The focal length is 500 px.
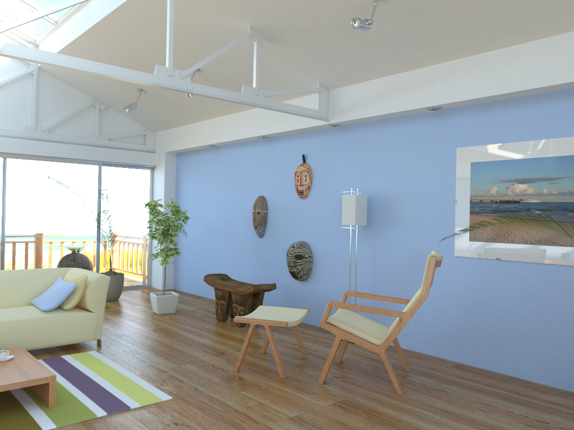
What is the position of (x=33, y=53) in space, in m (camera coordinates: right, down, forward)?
(-1.70, -1.08, 3.33)

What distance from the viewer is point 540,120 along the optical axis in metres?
3.79

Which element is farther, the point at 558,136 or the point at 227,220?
the point at 227,220

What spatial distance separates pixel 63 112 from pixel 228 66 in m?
3.25

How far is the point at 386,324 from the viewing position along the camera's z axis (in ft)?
15.9

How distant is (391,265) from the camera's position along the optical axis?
4.81 meters

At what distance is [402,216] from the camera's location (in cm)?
472

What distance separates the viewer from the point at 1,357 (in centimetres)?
336

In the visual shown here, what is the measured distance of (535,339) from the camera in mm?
3791

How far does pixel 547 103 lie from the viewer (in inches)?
148

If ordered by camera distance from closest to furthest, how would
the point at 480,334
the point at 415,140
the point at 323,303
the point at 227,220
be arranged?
the point at 480,334, the point at 415,140, the point at 323,303, the point at 227,220

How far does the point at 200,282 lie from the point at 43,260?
2.24 metres

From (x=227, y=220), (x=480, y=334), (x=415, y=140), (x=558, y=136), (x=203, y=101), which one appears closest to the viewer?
(x=558, y=136)

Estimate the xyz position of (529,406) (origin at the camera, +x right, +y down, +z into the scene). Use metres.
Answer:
(1.61, 1.27, 3.29)

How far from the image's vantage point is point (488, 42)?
150 inches

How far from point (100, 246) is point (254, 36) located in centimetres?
458

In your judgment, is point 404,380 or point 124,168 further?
point 124,168

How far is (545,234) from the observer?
3740 mm

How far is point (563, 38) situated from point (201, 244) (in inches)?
211

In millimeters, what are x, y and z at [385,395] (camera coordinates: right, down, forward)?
(684, 1251, 3439)

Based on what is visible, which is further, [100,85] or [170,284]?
[170,284]

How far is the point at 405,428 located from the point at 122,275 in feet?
16.4

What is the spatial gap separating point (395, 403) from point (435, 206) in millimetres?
1866
